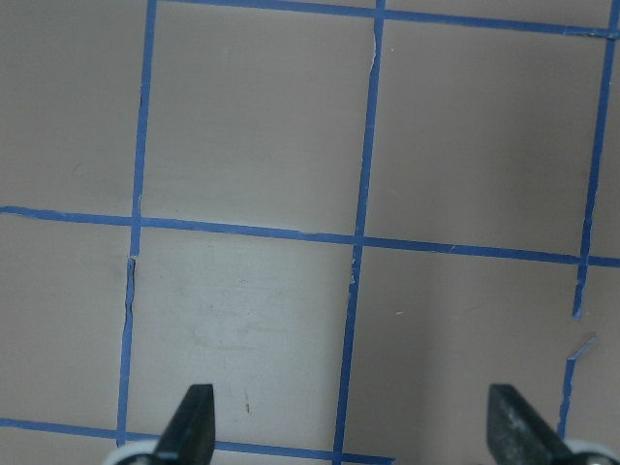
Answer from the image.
Depth-wise, which is further back, the point at (494,442) or the point at (43,221)?
the point at (43,221)

What's the depth to the point at (380,109)?
around 47.6 centimetres

Estimate how far from the lens the point at (229,101) is.
around 47.8 centimetres

The point at (216,194) is how far from the camera?
around 48.4 centimetres

